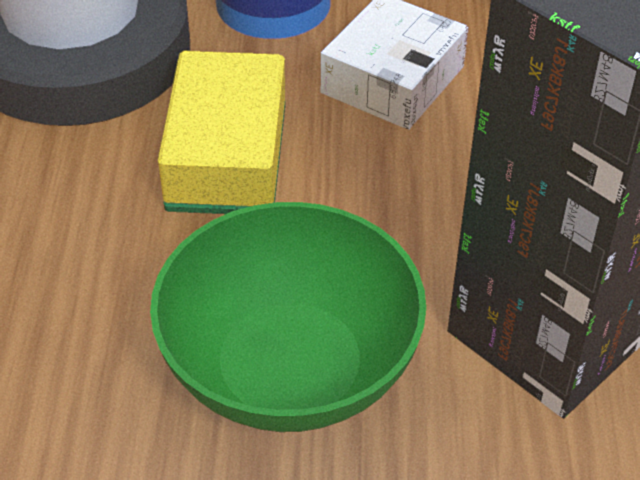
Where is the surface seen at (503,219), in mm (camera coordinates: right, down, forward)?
(74, -8, 496)

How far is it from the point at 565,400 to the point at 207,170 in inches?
8.04

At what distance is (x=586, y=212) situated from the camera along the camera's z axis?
45.6cm

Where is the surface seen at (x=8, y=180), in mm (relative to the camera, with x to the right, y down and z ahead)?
(-163, -31, 641)

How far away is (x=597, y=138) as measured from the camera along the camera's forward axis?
0.431 metres

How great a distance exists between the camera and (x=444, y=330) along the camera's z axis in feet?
1.887

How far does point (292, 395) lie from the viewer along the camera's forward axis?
0.545 metres

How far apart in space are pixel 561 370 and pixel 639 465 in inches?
2.12

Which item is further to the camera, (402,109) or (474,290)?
(402,109)

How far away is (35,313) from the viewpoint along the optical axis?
581mm

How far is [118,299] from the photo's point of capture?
1.926 feet

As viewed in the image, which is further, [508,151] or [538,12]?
[508,151]

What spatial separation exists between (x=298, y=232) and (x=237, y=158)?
54mm

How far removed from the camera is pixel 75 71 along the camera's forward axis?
2.119ft

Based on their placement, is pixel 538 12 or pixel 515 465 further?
pixel 515 465

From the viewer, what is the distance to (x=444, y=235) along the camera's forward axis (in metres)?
0.616

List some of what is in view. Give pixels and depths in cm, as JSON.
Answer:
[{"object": "sponge", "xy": [223, 132], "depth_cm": 61.2}, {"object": "bowl", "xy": [288, 315], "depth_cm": 57.5}]

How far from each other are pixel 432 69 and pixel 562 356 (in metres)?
0.206
